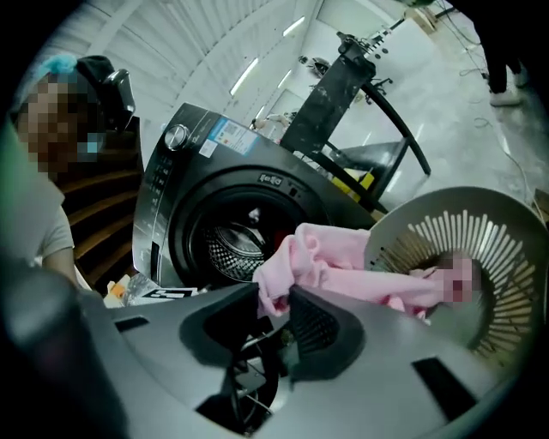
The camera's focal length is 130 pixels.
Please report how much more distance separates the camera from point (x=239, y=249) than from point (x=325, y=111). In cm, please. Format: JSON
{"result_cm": 41.4}

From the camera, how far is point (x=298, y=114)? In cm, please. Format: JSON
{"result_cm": 37.8}

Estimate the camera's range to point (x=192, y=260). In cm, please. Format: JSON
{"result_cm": 32.6}

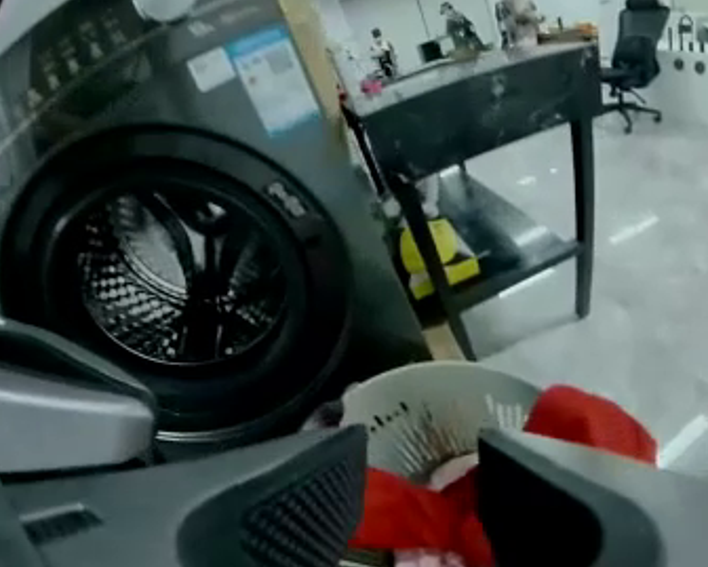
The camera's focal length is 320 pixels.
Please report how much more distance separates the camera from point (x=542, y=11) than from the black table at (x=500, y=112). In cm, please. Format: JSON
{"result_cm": 266.2}

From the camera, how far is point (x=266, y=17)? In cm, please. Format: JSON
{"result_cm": 27.4}

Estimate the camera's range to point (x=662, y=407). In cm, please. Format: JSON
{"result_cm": 58.5}

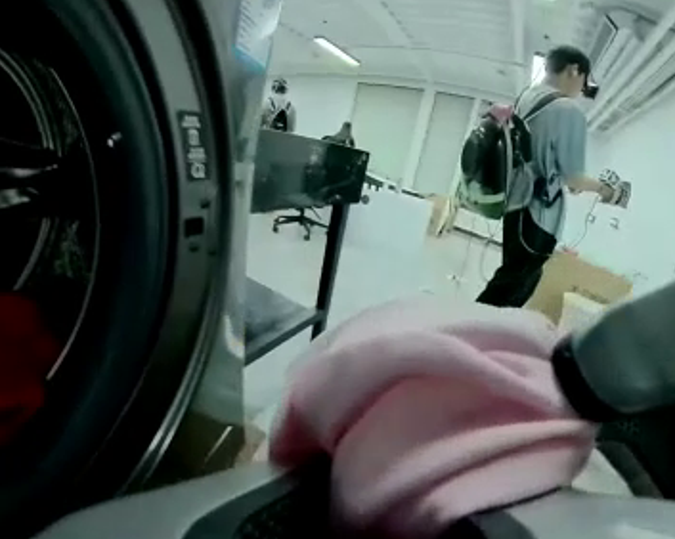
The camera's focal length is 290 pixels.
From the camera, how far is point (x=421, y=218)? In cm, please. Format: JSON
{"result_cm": 301.0}

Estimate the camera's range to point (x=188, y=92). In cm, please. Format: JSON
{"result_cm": 18.8}

